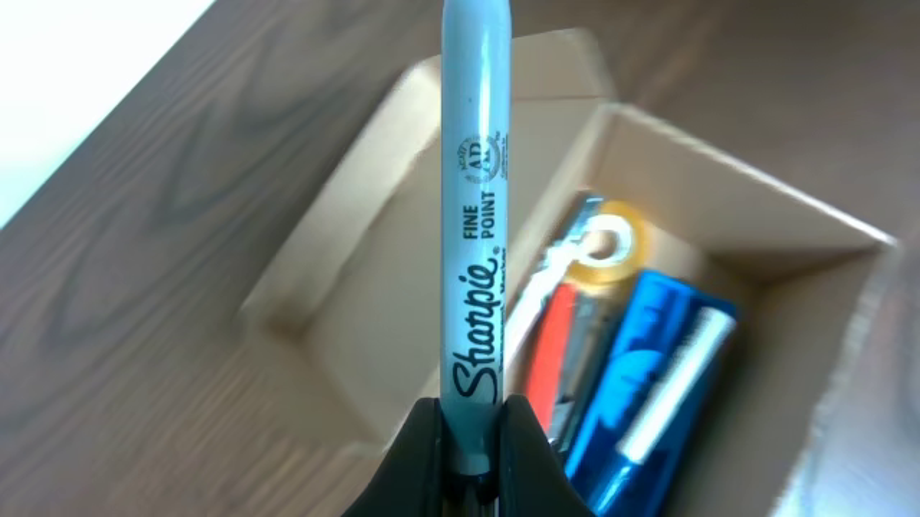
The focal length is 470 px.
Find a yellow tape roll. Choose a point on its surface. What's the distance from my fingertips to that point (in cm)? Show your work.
Where the fingertips would meet: pixel (458, 424), depth: about 9.5 cm
Yellow tape roll: pixel (611, 257), depth: about 29.2 cm
Ahead = object depth - fingertip depth = 29.2 - 9.5 = 19.7 cm
Right of the fingertips: about 9.4 cm
Down from the fingertips: about -3.5 cm
Distance = sqrt(ahead^2 + right^2 + down^2) = sqrt(19.7^2 + 9.4^2 + (-3.5)^2) = 22.1 cm
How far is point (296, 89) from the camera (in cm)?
35.9
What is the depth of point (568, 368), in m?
0.277
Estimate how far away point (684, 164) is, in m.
0.230
